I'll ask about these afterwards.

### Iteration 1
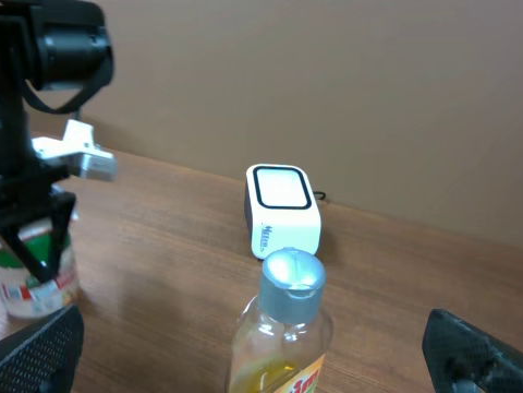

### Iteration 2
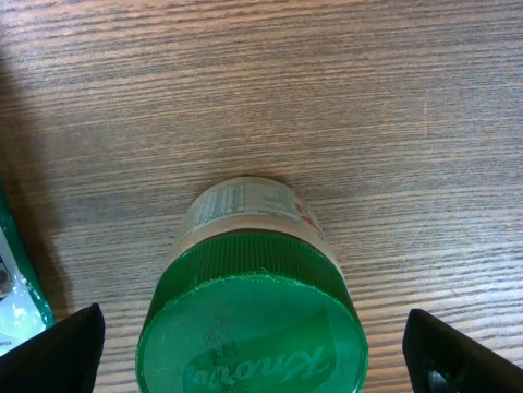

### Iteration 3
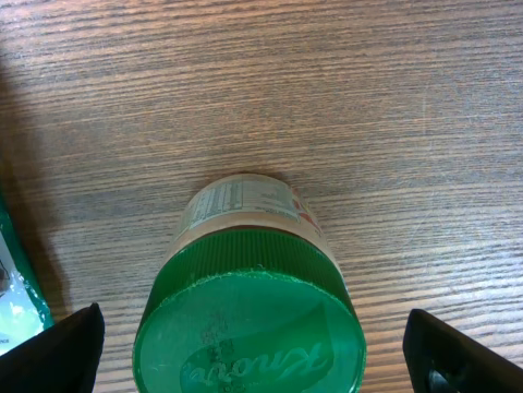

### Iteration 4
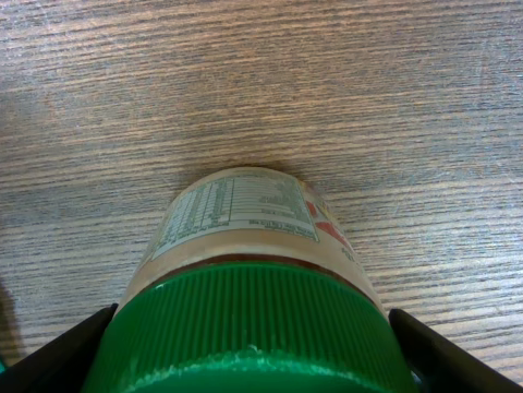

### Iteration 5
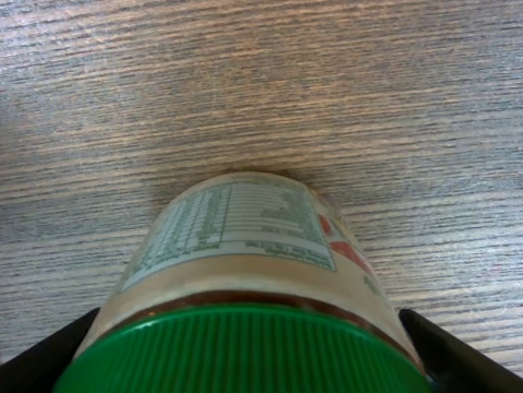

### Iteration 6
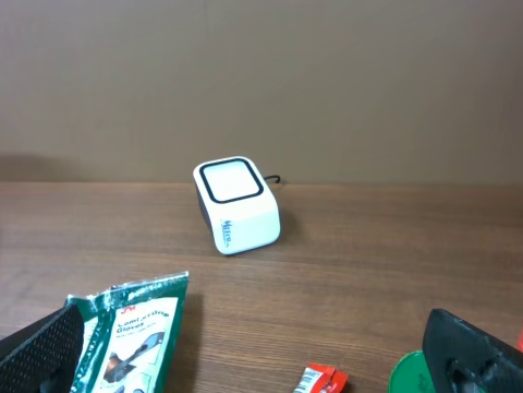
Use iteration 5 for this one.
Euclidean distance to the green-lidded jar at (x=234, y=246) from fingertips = 3.9 centimeters.
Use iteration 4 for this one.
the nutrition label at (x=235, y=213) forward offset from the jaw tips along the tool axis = 0.5 centimeters.
